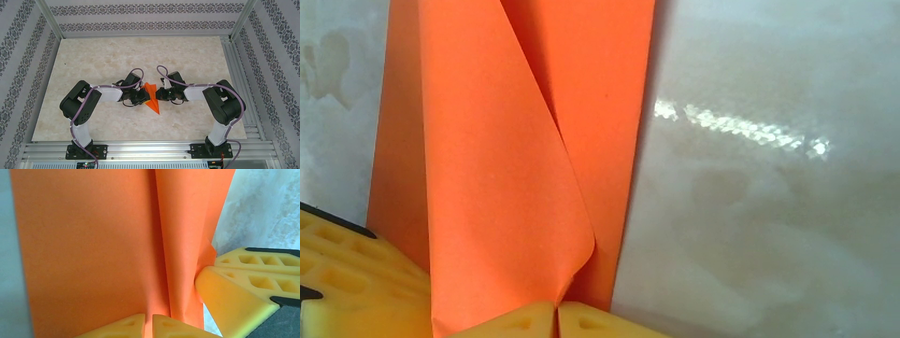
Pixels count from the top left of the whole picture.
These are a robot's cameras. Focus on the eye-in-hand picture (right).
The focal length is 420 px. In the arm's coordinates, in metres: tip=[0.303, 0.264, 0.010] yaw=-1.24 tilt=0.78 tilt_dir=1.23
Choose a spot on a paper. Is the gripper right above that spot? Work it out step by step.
Paper: pixel (502, 146)
Spot straight below the gripper: (561, 320)
Gap right in the picture ≈ -0.008 m
Gap up in the picture ≈ 0.039 m
Picture right, in the arm's axes = (cos(yaw), sin(yaw)) = (cos(-1.24), sin(-1.24)) = (0.325, -0.946)
Picture up, in the arm's axes = (-sin(yaw), cos(yaw)) = (0.946, 0.325)
Move = gap right × picture right + gap up × picture up = -0.008 × (0.325, -0.946) + 0.039 × (0.946, 0.325) = (0.034, 0.020) m
Goal = tip + move = (0.303, 0.264) + (0.034, 0.020) = (0.337, 0.284) m
Length of the move = √(0.034² + 0.020²) = 0.039 m
Lined up (within 0.02 m)? 0.039 ≥ 0.02, so no
